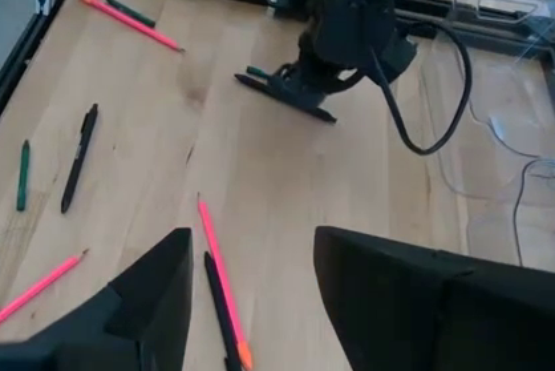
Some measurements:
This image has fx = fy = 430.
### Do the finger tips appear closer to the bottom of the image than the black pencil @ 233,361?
no

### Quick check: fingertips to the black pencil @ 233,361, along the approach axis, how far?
approximately 217 millimeters

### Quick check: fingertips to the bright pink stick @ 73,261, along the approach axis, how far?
approximately 279 millimeters

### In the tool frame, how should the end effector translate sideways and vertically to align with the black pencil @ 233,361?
right: 1 millimeter and down: 246 millimeters

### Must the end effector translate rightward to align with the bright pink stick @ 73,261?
no

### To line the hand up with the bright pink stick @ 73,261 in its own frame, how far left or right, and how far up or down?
left: 159 millimeters and down: 179 millimeters

